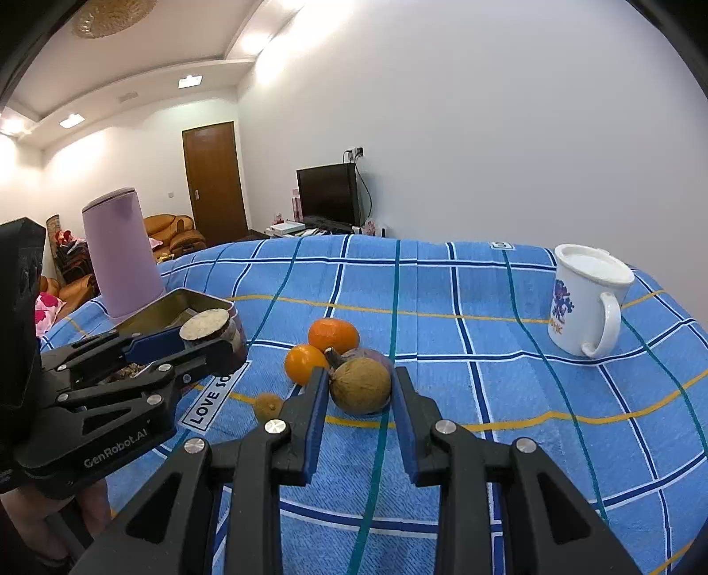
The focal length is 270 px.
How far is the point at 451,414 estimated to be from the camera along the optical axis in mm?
182

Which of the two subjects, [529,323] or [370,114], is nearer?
[529,323]

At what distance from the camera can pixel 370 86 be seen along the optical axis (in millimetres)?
1339

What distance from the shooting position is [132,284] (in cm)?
35.1

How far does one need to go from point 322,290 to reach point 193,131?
177.19 inches

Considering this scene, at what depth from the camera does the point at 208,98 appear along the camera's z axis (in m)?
2.899

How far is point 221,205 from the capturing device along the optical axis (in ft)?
12.277

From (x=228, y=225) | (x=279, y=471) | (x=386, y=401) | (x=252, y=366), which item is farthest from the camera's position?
(x=228, y=225)

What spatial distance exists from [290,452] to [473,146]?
139.7 cm

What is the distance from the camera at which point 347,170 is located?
1636mm

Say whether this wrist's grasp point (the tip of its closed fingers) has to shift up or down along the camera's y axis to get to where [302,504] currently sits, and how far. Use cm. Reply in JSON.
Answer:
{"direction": "down", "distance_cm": 8.3}

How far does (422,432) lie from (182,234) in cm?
387.4

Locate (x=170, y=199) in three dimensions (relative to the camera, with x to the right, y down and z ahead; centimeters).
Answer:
(-287.4, -161.2, 321.4)

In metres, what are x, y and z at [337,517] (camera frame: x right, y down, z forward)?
(-0.011, 0.122, 0.120)

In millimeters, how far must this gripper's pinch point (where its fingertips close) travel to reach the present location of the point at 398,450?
73

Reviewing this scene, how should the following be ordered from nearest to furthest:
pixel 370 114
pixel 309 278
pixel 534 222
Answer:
pixel 309 278 < pixel 534 222 < pixel 370 114

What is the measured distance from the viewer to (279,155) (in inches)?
101.27

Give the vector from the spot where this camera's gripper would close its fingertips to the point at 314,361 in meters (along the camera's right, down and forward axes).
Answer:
(-0.036, 0.010, 0.088)

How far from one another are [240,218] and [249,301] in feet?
14.173

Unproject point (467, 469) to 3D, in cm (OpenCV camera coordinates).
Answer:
(2.9, 4.3, 5.7)

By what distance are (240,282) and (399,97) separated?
151.0cm

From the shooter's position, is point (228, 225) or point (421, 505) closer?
point (421, 505)

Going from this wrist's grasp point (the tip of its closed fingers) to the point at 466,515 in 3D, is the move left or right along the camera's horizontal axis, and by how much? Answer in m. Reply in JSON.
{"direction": "right", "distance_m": 0.023}

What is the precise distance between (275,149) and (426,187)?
2096 millimetres

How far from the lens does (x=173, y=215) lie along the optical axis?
124.66 inches

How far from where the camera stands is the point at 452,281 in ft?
1.077

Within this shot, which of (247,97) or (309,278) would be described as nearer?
(309,278)
